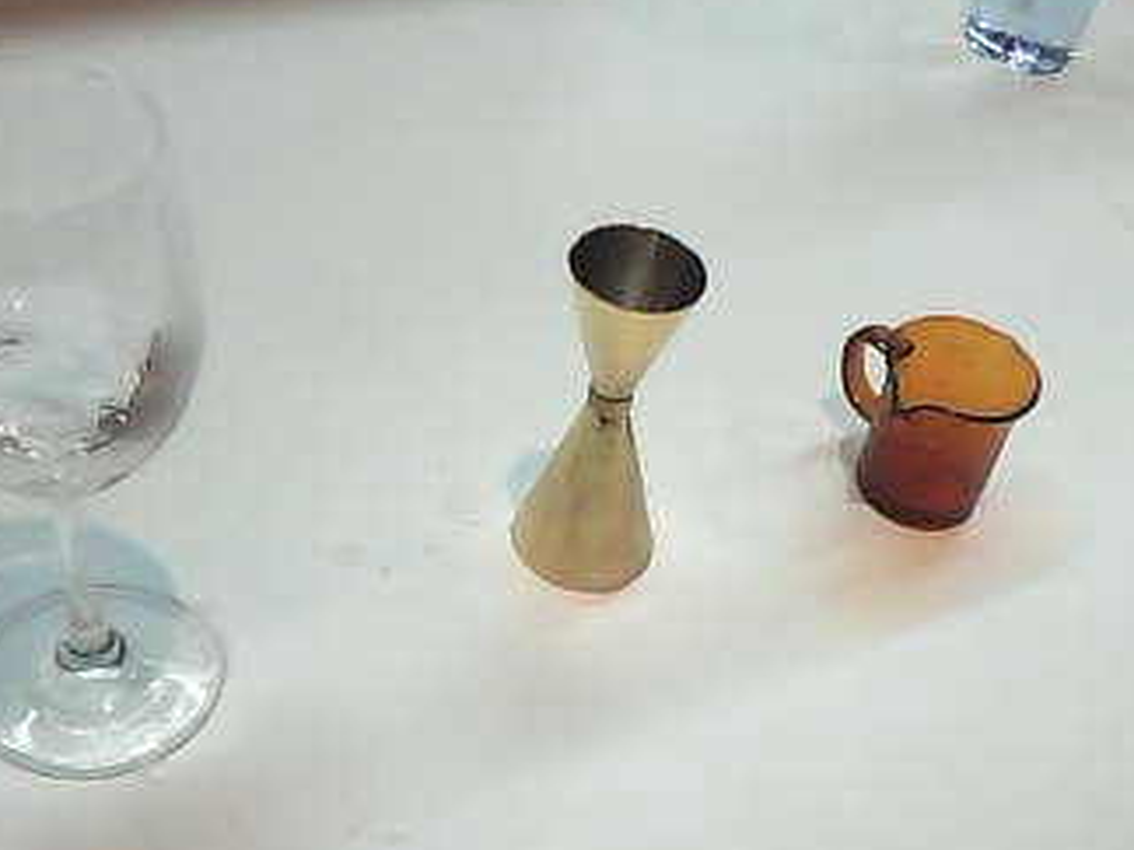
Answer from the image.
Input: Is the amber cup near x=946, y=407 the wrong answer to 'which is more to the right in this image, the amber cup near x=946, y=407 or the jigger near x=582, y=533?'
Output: no
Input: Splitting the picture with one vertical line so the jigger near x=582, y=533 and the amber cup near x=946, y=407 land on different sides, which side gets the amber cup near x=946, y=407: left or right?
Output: right
